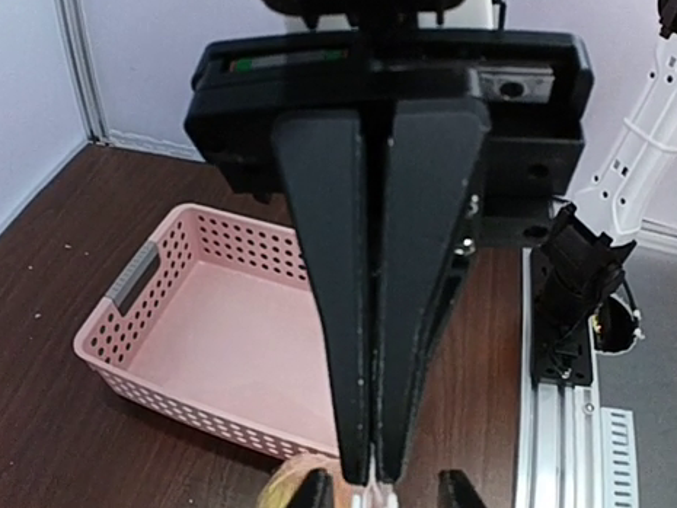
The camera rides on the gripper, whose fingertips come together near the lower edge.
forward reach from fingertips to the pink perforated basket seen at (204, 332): 33.6 centimetres
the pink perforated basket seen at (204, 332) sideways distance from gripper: 18.9 centimetres left
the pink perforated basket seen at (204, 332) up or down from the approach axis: down
